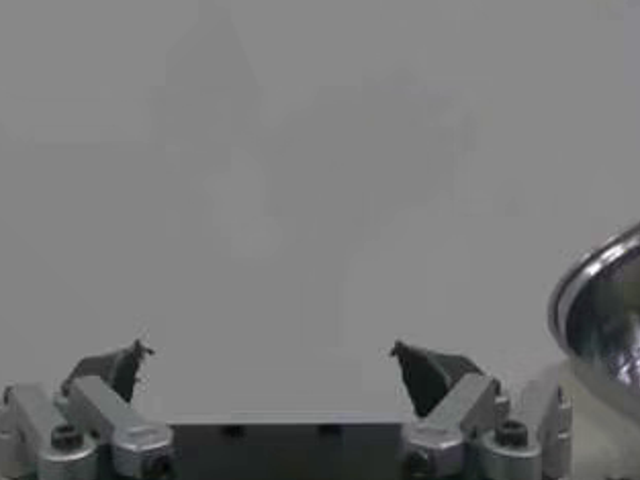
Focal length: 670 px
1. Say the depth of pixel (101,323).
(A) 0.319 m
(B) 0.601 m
(B)
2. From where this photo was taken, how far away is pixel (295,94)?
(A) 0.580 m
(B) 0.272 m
(A)
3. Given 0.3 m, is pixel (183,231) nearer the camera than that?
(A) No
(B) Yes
(A)
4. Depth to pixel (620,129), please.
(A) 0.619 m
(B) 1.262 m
(A)
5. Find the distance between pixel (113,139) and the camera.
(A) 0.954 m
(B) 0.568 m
(B)
